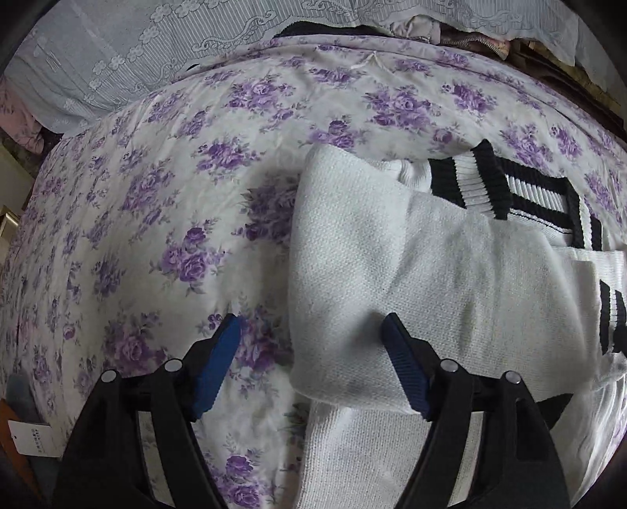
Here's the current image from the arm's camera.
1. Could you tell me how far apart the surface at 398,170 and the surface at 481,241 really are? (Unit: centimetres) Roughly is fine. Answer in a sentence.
As the crow flies, the surface at 398,170 to the surface at 481,241 is 8 centimetres.
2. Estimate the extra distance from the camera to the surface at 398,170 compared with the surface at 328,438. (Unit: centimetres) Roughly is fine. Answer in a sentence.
With the surface at 328,438 set to zero depth, the surface at 398,170 sits at 6 centimetres.
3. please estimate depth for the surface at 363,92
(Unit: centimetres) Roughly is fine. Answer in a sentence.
The depth at the surface at 363,92 is 21 centimetres.
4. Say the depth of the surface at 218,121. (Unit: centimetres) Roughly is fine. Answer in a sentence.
Seen from the camera, the surface at 218,121 lies at a depth of 21 centimetres.
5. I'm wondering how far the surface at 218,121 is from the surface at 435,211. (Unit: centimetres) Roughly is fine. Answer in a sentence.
From the surface at 435,211 to the surface at 218,121 it is 23 centimetres.
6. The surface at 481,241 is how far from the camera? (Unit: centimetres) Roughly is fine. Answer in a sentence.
As far as I can tell, the surface at 481,241 is 12 centimetres from the camera.
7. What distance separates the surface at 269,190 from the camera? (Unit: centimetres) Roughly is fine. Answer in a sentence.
From where the picture was taken, the surface at 269,190 is about 18 centimetres away.
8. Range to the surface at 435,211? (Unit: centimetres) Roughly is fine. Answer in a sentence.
The photo places the surface at 435,211 at a depth of 14 centimetres.
